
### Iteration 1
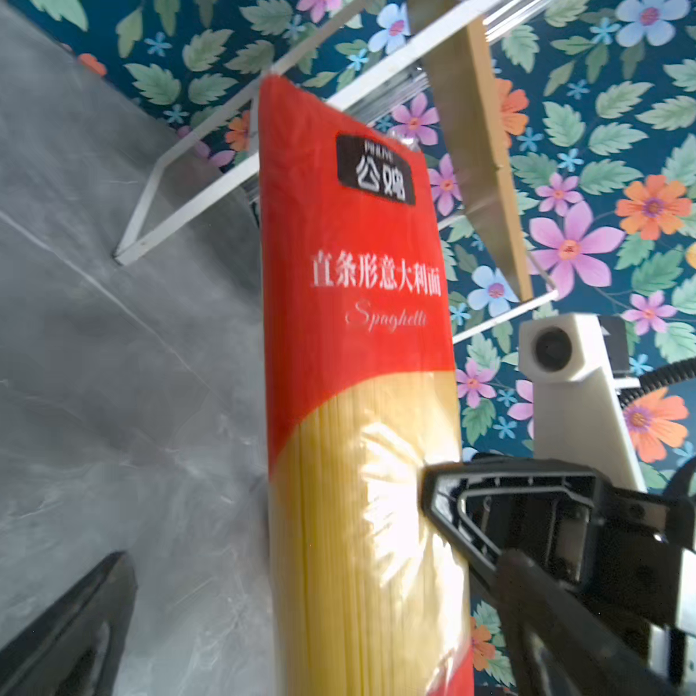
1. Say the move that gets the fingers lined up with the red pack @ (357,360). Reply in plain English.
The gripper is lined up with the red pack @ (357,360) once it moves 0.015 m to the right and 0.021 m up.

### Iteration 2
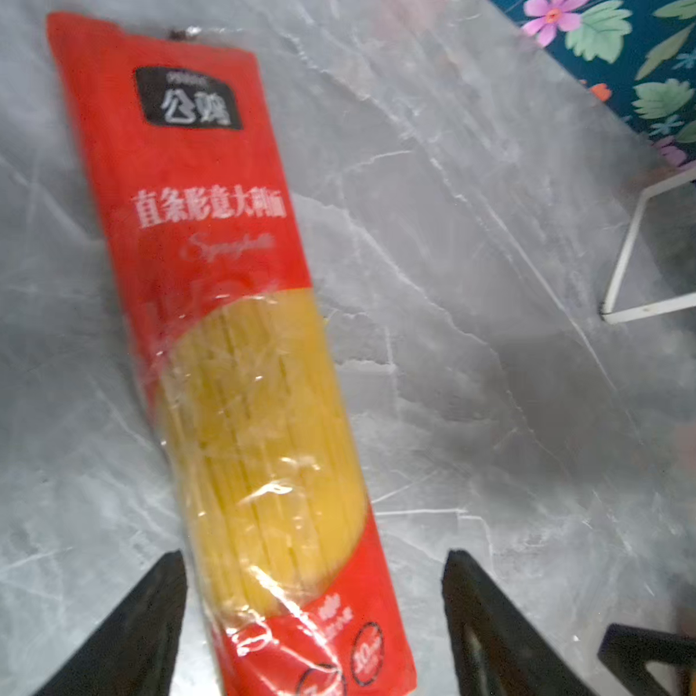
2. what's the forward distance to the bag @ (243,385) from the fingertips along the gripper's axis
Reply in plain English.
The forward offset of the bag @ (243,385) from the gripper's fingertips along the gripper's axis is 0.070 m.
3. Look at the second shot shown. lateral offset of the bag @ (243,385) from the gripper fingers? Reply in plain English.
The side offset from the fingertips to the bag @ (243,385) works out to 0.028 m to the left.

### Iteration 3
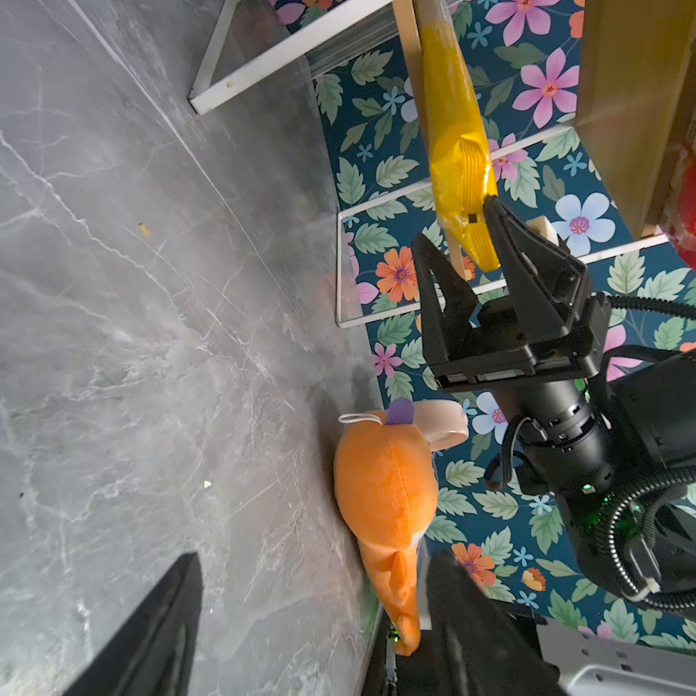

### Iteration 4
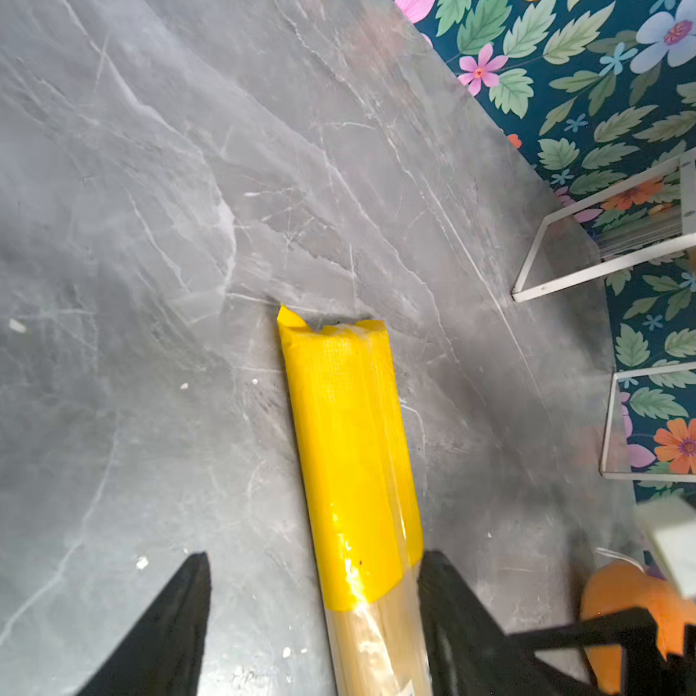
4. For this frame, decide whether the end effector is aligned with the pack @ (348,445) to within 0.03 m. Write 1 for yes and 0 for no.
0
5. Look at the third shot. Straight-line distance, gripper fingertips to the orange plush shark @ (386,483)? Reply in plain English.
Distance from the claw tips to the orange plush shark @ (386,483) is estimated at 0.247 m.

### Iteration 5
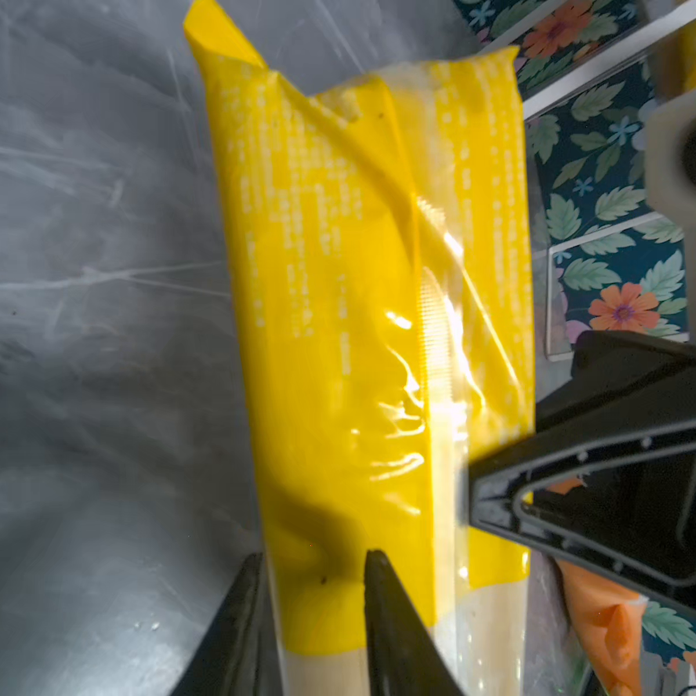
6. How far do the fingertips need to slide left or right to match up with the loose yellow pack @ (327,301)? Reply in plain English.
Laterally, the loose yellow pack @ (327,301) lies away from the gripper tips by 0.003 m to the right.
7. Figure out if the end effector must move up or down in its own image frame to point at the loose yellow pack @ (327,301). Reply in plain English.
In the wrist camera image, pointing straight at the loose yellow pack @ (327,301) requires the gripper to move up.
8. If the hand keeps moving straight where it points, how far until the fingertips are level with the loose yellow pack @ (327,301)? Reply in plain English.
The forward offset of the loose yellow pack @ (327,301) from the gripper's fingertips along the gripper's axis is 0.028 m.
